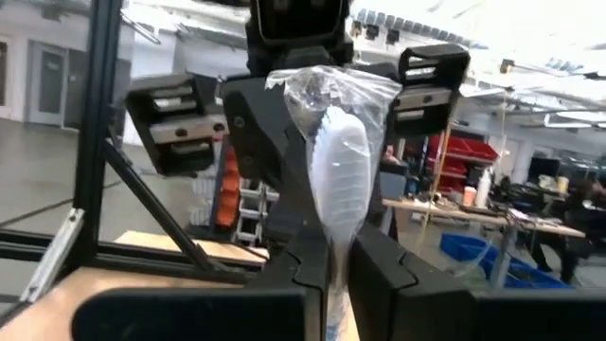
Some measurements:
Pixel (586, 134) is at a depth of 4.46 m.
From the viewpoint of this photo, pixel (43, 320) is 0.41 m away.
The scene depth at pixel (462, 42) is 3.93 m.
The camera is separated from pixel (501, 93) by 4.60 m.
Out of pixel (541, 101) and pixel (419, 181), closest to the camera is pixel (419, 181).
